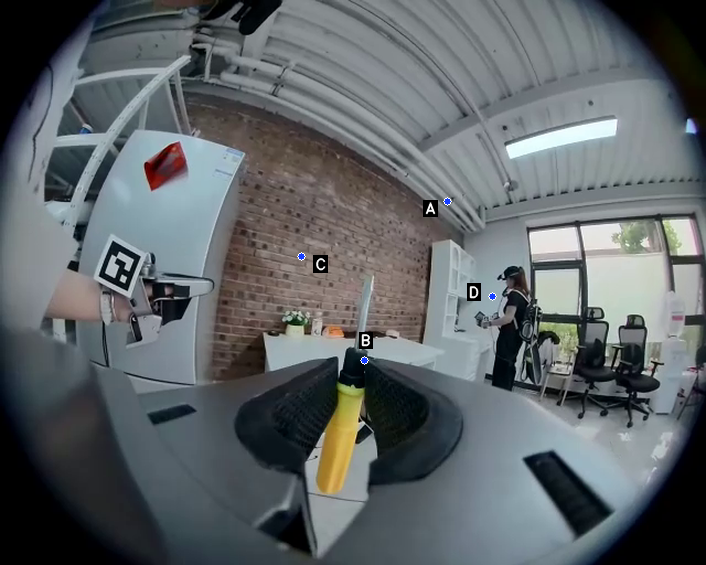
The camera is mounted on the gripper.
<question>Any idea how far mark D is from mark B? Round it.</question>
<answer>about 3.0 m</answer>
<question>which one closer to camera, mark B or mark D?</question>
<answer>mark B</answer>
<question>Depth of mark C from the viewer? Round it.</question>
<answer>about 1.2 m</answer>
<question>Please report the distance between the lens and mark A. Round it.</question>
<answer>about 2.0 m</answer>
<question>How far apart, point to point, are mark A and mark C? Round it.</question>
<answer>about 2.0 m</answer>
